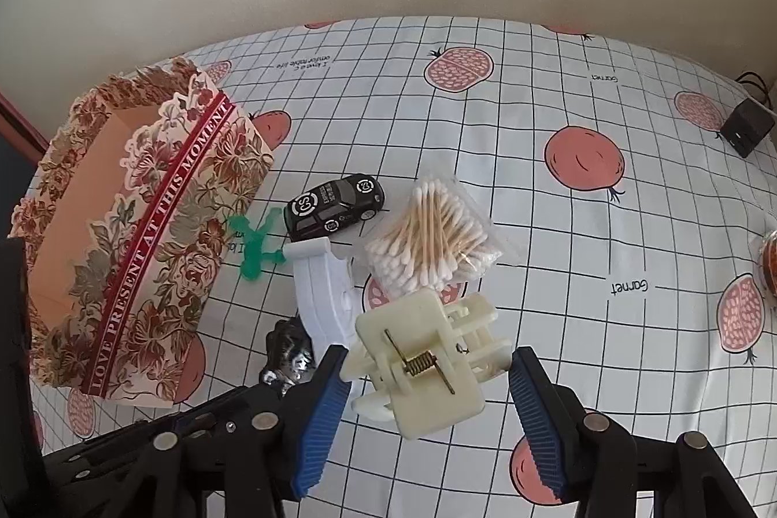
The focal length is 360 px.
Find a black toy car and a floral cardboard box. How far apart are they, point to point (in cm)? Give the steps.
Black toy car: at (335, 204), depth ≈ 22.9 cm
Floral cardboard box: at (148, 168), depth ≈ 16.3 cm
Offset across the image ≈ 11.1 cm
Depth offset = 22.9 − 16.3 = 6.6 cm
Distance = √(offset across the image² + depth offset²) = √(11.1² + 6.6²) = 12.9 cm
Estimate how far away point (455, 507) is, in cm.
17.6
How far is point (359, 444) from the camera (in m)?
0.196
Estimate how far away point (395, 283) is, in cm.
20.3
